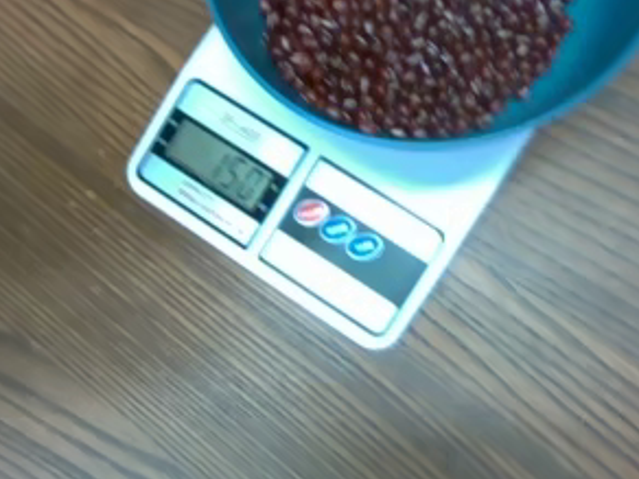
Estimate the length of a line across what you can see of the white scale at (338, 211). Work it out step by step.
True size ≈ 15.3 cm
Opposite edges: (183, 68), (458, 246)
Size in the image = sqrt((458 - 183)^2 + (246 - 68)^2) = 328 px
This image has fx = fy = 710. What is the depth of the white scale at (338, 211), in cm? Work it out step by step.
Distance = focal length * true size / size in the image = 710 * 15.3 / 328 = 33.1 cm
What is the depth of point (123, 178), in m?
0.359
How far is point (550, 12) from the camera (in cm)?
29.0
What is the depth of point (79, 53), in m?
0.370
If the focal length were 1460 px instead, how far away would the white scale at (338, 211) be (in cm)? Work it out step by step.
Distance = focal length * true size / size in the image = 1460 * 15.3 / 328 = 68.1 cm
